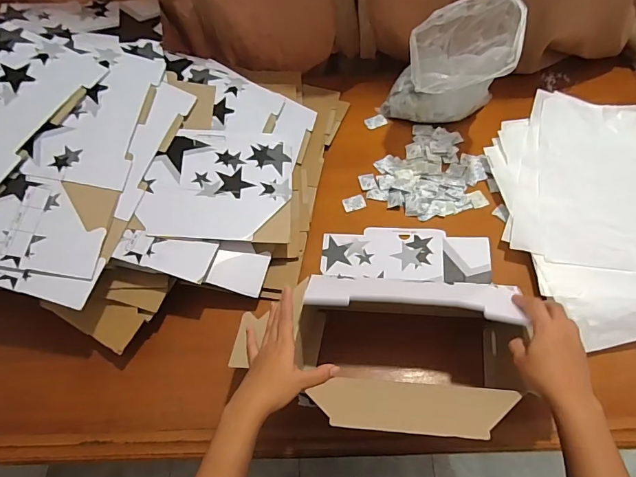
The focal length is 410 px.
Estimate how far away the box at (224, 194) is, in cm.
66.0
